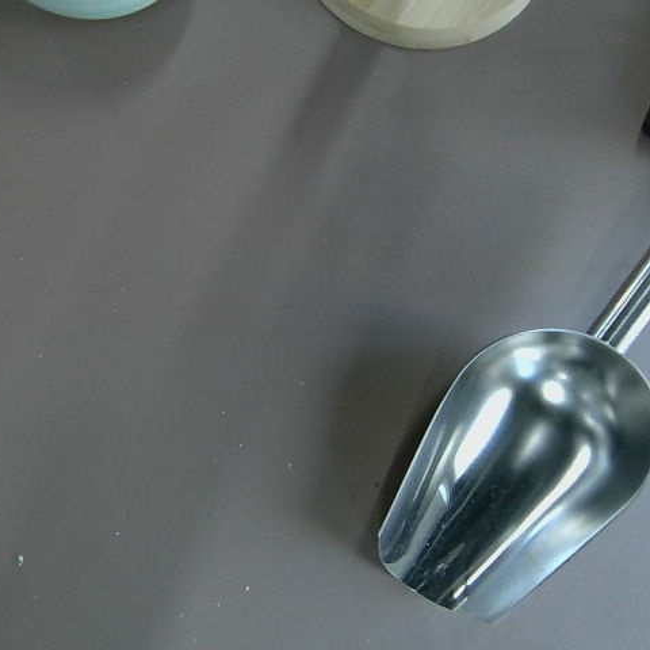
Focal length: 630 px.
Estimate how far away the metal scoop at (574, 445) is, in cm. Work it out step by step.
Physical span ≈ 9.7 cm
Edges: (488, 347), (625, 504)
Span in the image = √((625 - 488)² + (504 - 347)²) = 208 px
Depth = focal length · physical span / span in the image = 630 · 9.7 / 208 = 29.4 cm
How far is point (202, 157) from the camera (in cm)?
34.0
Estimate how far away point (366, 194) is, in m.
0.340
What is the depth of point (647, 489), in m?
0.322
